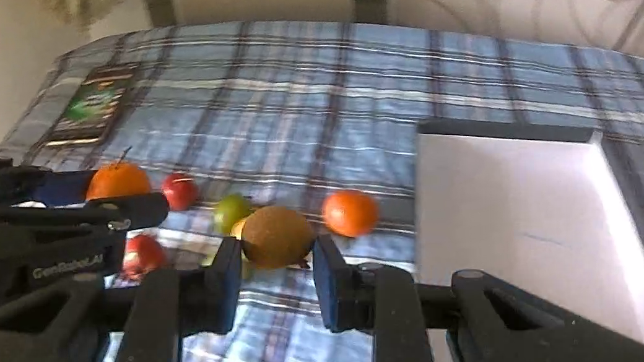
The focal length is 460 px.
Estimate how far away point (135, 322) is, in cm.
7.0
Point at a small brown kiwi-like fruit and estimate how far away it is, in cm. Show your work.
Location: (278, 236)
Edges: (274, 206), (281, 266)
Span in the image = √((281 - 274)² + (266 - 206)²) = 60 px
Physical span ≈ 2.0 cm
Distance from the camera = focal length · physical span / span in the image = 460 · 2.0 / 60 = 15.3 cm
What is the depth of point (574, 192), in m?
0.325
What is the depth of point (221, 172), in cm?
41.0
